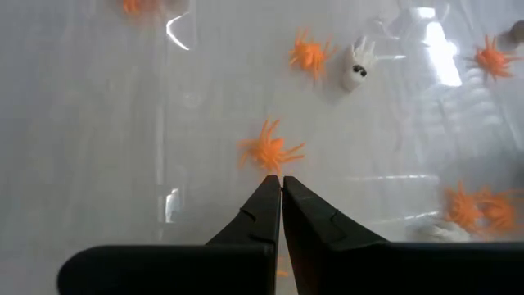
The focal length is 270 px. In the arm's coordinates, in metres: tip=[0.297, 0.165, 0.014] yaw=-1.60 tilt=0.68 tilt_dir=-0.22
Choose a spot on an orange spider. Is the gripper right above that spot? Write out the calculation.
Orange spider: at (273, 166)
Where the gripper would land: (274, 197)
Offset right in the picture ≈ -0.001 m
Offset up in the picture ≈ 0.015 m
Picture right, in the arm's axes = (cos(yaw), sin(yaw)) = (cos(-1.60), sin(-1.60)) = (-0.029, -1.000)
Picture up, in the arm's axes = (-sin(yaw), cos(yaw)) = (1.000, -0.029)
Move = offset right × picture right + offset up × picture up = -0.001 × (-0.029, -1.000) + 0.015 × (1.000, -0.029) = (0.015, 0.001) m
Target = tip + move = (0.297, 0.165) + (0.015, 0.001) = (0.312, 0.166) m
Length of the move = √(0.015² + 0.001²) = 0.015 m
Lined up (within 0.02 m)? 0.015 < 0.02, so yes
